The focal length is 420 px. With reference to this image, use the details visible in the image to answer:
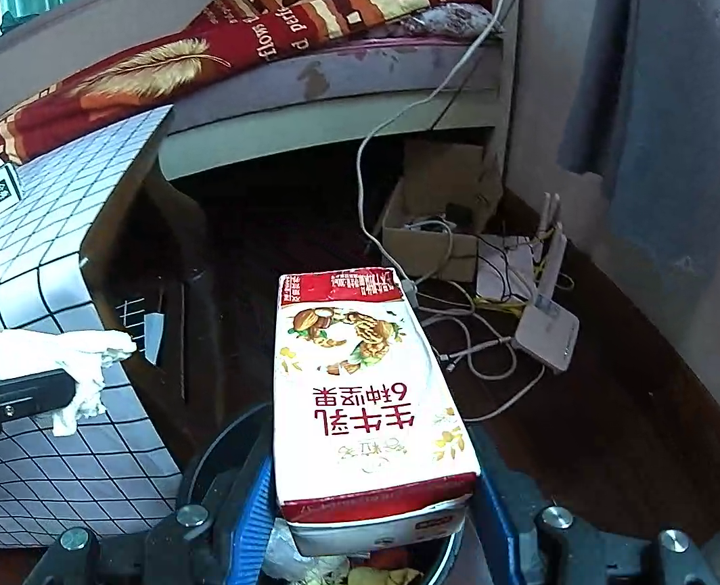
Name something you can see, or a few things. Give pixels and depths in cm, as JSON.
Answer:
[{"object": "tissue", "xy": [50, 355], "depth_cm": 15.2}, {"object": "red-and-white milk carton", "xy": [363, 395], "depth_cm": 11.3}]

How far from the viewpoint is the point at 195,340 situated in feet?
2.211

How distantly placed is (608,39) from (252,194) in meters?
0.967

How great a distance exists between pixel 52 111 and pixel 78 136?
0.093 m

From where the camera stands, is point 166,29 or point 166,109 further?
point 166,29

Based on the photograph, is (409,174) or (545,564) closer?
(545,564)

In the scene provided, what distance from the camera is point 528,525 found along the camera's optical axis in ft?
0.225

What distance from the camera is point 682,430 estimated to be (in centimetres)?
53.0

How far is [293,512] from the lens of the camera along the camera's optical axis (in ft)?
0.290

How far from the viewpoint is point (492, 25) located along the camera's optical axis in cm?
68.9

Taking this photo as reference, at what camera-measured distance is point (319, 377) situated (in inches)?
4.71

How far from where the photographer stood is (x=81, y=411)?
0.178m

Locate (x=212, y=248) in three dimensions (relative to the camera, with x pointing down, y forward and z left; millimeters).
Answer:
(-95, 830, 309)

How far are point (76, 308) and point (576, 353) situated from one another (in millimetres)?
762

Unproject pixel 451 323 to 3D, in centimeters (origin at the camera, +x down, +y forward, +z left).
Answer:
(5.8, 76.8, -17.1)

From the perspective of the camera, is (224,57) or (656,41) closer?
(656,41)

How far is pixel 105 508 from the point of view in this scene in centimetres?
36.0

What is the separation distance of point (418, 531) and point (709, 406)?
0.704 meters
